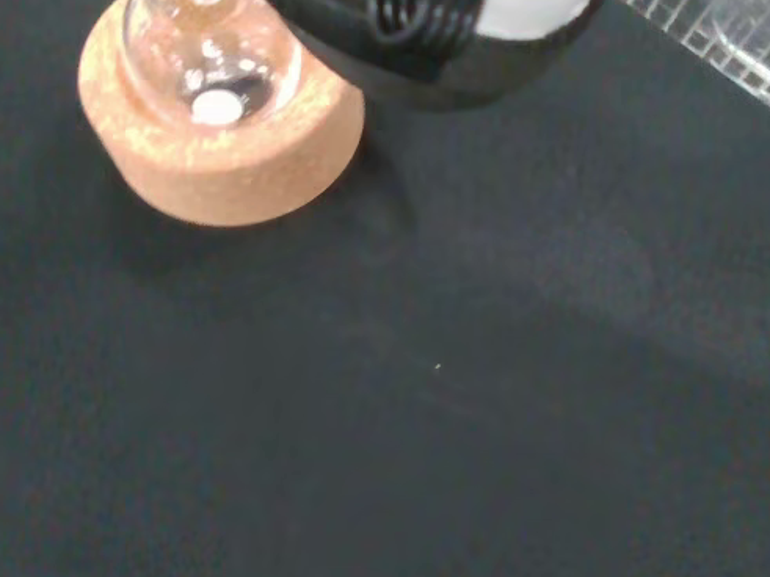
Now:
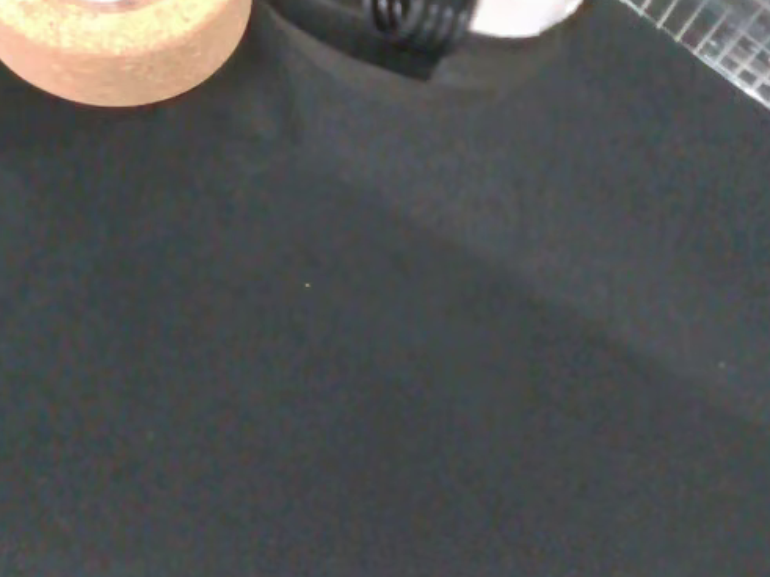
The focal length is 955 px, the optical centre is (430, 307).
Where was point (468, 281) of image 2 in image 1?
[603, 344]
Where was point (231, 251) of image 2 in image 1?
[359, 342]
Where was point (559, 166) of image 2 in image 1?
[687, 220]
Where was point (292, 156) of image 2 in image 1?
[412, 245]
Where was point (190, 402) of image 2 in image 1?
[328, 492]
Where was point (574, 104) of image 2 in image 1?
[696, 157]
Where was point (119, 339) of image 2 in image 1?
[258, 437]
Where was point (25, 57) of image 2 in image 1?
[162, 187]
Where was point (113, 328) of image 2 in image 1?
[252, 427]
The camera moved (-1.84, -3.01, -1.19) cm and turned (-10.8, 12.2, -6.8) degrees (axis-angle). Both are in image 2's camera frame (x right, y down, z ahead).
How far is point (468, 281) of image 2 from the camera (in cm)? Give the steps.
Same point in image 1: (603, 344)
Lens distortion: small
With the camera's turn undone = (603, 344) rotated by (10.8, -12.2, 6.8) degrees = (403, 172)
Disparity in y = 172 - 281 = -109 px
Pixels from centre = 172 - 307 = -135 px
Depth = (focal length * move down - pixels from centre * move ahead) / disparity = (955 * (-3.01) - (-135) * (-1.19)) / (-109) = (-2874.55 - 160.65) / (-109) = -3035.2 / (-109) = 27.8 cm
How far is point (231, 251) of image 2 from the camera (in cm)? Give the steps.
Same point in image 1: (359, 342)
Lens distortion: small
With the camera's turn undone = (359, 342) rotated by (10.8, -12.2, 6.8) degrees = (153, 137)
Disparity in y = 137 - 251 = -114 px
Pixels from centre = 137 - 307 = -170 px
Depth = (focal length * move down - pixels from centre * move ahead) / disparity = (955 * (-3.01) - (-170) * (-1.19)) / (-114) = (-2874.55 - 202.3) / (-114) = -3076.85 / (-114) = 27.0 cm
